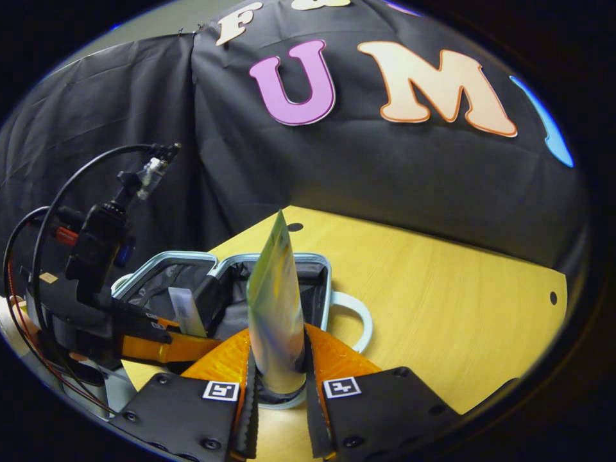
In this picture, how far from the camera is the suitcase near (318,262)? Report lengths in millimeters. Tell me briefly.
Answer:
In camera coordinates, the suitcase near (318,262) has a depth of 395 millimeters.
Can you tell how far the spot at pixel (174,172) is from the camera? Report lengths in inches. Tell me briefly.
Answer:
The spot at pixel (174,172) lies at roughly 30.0 inches from the camera.
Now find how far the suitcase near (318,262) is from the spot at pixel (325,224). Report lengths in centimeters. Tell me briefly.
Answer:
The spot at pixel (325,224) and the suitcase near (318,262) are 29.2 centimeters apart.
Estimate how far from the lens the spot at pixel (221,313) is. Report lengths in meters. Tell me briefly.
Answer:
The spot at pixel (221,313) has a depth from the camera of 0.344 meters.
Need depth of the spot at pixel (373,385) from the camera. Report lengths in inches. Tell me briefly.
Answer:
The distance between the lens and the spot at pixel (373,385) is 2.3 inches.
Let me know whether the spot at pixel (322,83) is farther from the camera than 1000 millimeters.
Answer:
no
